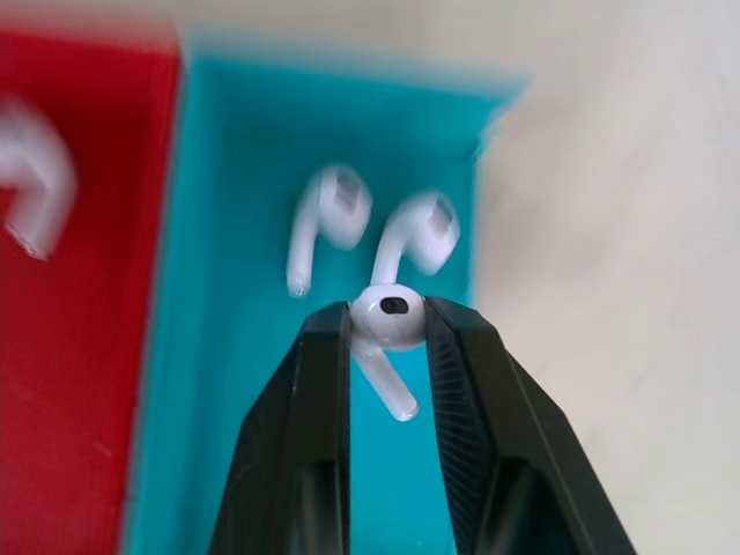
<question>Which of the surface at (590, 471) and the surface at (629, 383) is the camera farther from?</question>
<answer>The surface at (629, 383)</answer>
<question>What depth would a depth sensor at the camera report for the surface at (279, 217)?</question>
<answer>150 millimeters</answer>
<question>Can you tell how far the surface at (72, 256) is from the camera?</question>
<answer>150 millimeters</answer>
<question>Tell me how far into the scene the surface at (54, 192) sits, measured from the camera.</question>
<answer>151 millimeters</answer>
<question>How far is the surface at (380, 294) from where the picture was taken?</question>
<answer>102 millimeters</answer>
